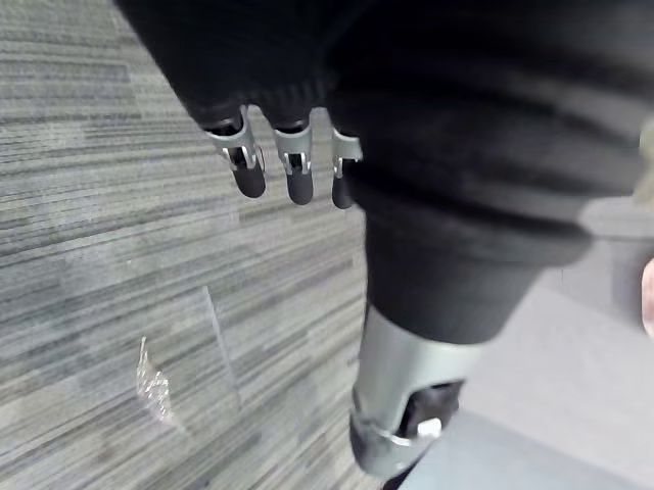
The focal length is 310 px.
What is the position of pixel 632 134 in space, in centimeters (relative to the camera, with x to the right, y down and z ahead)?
(7.0, -2.9, 7.2)

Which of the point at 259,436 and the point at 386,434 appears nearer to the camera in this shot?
the point at 386,434

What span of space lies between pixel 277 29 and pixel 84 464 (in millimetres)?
645

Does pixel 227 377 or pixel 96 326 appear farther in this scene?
pixel 227 377

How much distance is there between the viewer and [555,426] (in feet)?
3.781

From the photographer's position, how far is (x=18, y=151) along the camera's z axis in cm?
37.7

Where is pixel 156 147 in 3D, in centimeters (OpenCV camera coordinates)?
(-28.2, -17.0, 48.9)

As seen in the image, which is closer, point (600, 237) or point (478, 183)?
point (478, 183)

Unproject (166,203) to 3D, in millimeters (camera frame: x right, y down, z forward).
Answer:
(-278, -84, 507)

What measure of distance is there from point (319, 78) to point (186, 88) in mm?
36

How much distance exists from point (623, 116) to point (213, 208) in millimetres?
576

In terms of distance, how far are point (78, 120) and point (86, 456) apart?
486mm

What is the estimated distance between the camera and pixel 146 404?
1.689 ft

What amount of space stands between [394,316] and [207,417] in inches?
25.35

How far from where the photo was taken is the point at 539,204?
0.072 m

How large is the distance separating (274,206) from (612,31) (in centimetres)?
63.3

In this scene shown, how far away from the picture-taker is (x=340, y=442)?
0.893m

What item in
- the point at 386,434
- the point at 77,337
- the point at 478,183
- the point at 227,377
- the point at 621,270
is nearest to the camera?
the point at 478,183

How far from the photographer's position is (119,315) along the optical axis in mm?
474

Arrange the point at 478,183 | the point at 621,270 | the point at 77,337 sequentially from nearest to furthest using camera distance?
the point at 478,183, the point at 77,337, the point at 621,270

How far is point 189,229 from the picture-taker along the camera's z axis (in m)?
0.538

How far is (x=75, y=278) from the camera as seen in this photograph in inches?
16.96

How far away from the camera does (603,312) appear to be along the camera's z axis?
35.86 inches
